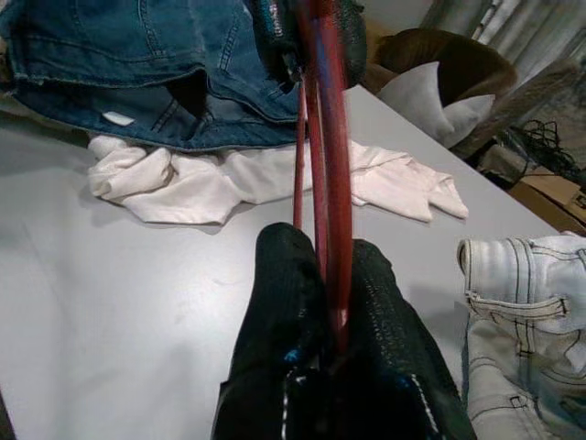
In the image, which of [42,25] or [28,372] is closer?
[28,372]

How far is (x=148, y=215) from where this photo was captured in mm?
320

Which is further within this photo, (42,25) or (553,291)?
(42,25)

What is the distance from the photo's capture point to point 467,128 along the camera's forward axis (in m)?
1.301

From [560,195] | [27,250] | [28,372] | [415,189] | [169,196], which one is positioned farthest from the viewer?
[560,195]

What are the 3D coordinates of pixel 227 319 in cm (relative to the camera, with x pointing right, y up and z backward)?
(-4.9, -8.1, -28.7)

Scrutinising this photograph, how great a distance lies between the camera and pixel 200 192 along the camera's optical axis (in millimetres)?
348

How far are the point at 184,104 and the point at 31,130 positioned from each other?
0.145 metres

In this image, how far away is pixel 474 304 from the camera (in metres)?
0.246

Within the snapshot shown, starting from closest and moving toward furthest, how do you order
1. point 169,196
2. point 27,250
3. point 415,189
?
point 27,250 → point 169,196 → point 415,189

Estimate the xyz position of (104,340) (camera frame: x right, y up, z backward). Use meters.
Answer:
(-0.123, -0.083, -0.244)

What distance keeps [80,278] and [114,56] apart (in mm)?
221

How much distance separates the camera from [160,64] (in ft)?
1.235

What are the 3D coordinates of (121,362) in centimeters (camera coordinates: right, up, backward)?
(-10.9, -9.6, -23.9)

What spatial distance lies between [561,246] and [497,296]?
0.056 meters

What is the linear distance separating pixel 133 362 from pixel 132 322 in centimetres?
2.9

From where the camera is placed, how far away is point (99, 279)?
0.897 feet

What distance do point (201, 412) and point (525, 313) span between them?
0.701 ft

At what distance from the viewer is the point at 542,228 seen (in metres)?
0.608

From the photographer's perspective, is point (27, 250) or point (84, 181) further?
point (84, 181)

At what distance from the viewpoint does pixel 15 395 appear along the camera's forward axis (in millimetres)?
209

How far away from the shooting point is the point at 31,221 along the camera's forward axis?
0.941 ft

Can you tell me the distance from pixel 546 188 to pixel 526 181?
0.069 m
